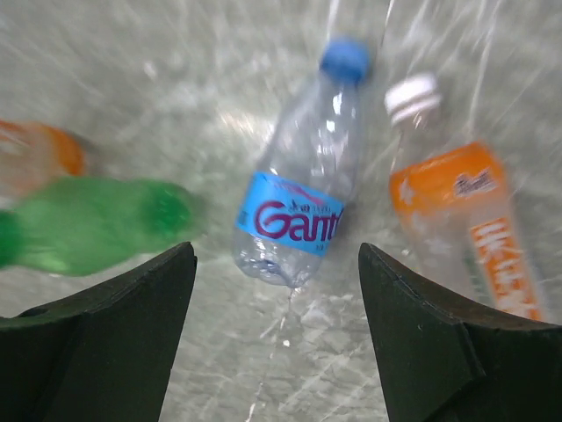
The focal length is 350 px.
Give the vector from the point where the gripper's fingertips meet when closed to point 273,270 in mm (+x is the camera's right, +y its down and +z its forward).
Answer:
(-3, 20, 68)

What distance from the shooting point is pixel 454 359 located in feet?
0.20

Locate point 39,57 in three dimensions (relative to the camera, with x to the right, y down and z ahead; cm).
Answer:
(-23.8, -14.5, 32.7)

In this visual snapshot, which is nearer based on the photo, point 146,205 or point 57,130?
point 146,205

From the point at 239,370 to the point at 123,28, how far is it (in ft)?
1.03

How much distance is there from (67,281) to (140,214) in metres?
0.17

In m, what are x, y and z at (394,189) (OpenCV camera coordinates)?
(0.065, -0.012, 0.210)

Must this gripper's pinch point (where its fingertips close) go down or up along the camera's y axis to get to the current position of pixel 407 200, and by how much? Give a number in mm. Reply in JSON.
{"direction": "up", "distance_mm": 23}

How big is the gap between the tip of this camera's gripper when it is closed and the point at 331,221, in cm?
7.9

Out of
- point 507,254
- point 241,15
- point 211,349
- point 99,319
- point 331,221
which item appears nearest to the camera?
point 99,319

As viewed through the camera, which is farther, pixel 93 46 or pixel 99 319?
pixel 93 46

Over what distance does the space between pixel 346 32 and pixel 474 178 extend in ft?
0.47

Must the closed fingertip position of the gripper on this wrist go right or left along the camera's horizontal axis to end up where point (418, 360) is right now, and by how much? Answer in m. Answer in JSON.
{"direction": "right", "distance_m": 0.036}

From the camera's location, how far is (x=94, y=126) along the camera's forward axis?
1.039 ft

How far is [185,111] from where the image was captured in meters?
0.29

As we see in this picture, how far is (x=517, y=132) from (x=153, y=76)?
11.23 inches

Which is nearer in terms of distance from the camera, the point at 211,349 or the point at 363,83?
the point at 363,83

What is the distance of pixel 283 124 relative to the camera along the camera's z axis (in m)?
0.27

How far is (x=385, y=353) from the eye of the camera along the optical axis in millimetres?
107

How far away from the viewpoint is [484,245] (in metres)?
0.18

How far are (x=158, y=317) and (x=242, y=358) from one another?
0.21 m

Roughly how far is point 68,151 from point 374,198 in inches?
10.40

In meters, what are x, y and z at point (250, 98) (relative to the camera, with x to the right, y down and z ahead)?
(-0.029, -0.088, 0.275)

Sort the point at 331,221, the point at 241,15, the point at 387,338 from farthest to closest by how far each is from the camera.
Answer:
the point at 241,15, the point at 331,221, the point at 387,338

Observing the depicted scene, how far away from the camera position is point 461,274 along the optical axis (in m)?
0.19

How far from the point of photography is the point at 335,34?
254 mm

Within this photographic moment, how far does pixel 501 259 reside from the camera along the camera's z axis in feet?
0.60
